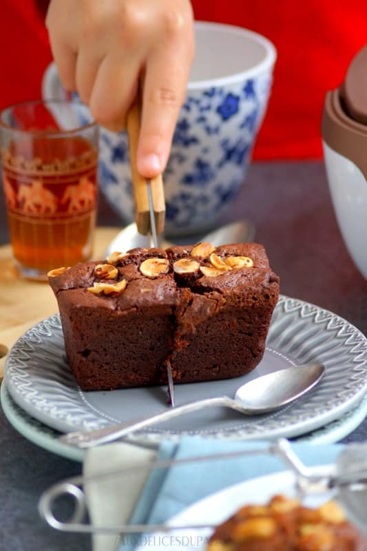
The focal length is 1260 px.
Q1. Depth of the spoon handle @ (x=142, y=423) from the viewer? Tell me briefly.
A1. Around 0.571 metres.

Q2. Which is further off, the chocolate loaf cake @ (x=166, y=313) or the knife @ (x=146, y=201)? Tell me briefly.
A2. The knife is the farther one.

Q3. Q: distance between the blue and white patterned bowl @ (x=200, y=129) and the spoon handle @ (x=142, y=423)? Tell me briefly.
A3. Best guess: 0.296 metres.

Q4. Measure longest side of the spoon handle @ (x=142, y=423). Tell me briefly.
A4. close to 0.079 metres

